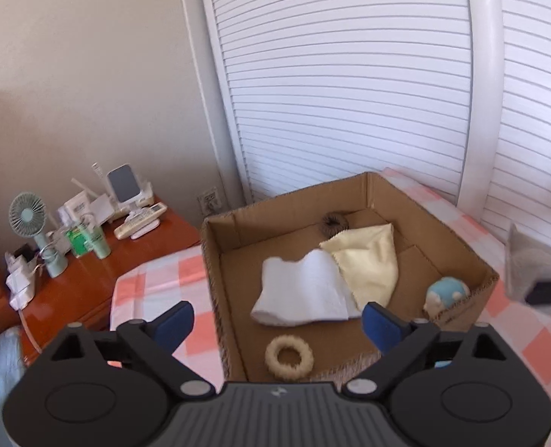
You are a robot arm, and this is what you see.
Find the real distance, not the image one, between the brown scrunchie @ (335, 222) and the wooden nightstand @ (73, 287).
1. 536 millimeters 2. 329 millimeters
1
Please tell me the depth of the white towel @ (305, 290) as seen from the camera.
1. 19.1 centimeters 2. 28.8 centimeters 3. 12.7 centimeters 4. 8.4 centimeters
2
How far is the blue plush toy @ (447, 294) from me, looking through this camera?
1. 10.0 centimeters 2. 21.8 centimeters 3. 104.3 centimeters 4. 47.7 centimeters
2
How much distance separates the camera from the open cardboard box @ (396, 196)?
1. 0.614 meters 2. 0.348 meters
2
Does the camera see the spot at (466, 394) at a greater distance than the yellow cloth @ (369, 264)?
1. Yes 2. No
2
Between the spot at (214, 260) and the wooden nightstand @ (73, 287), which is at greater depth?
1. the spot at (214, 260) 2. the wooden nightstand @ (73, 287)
2
